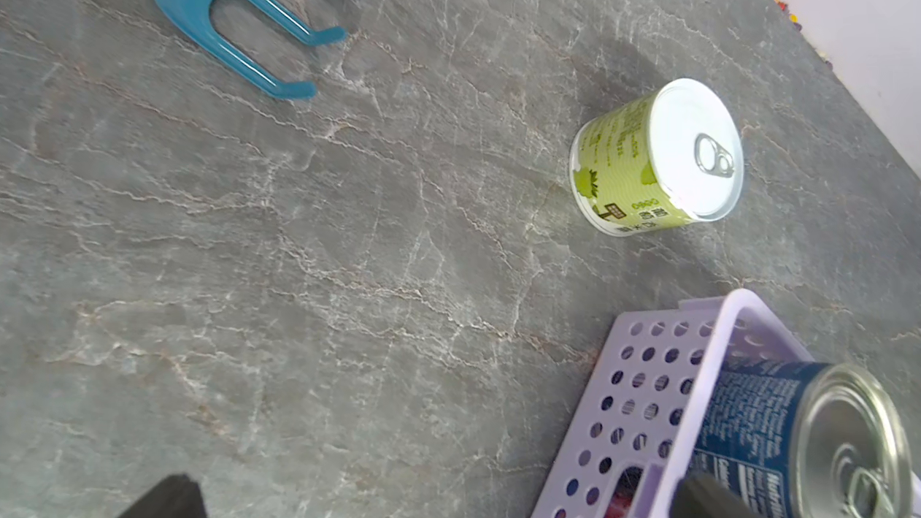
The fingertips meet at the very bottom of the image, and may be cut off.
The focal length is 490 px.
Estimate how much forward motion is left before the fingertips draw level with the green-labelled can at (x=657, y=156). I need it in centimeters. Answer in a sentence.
The approach depth from the fingertips to the green-labelled can at (x=657, y=156) is about 18.1 cm.
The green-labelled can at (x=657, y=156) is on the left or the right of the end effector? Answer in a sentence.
Relative to the end effector, the green-labelled can at (x=657, y=156) falls on the right.
